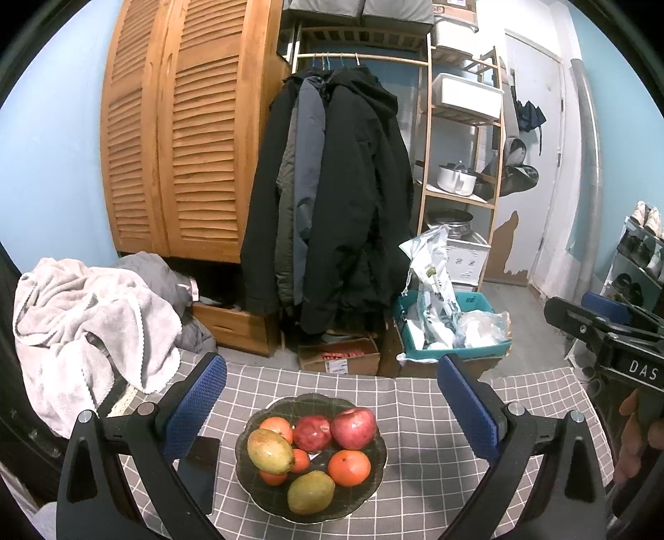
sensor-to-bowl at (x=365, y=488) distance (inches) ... 12
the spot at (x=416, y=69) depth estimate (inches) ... 31
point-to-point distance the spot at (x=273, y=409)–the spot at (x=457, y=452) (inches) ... 14
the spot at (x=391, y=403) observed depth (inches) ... 18
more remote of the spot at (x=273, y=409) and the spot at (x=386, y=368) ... spot at (x=386, y=368)
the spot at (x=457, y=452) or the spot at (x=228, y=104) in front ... spot at (x=457, y=452)
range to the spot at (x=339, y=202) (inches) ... 23
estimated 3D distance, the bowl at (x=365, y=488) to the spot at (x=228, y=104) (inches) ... 37
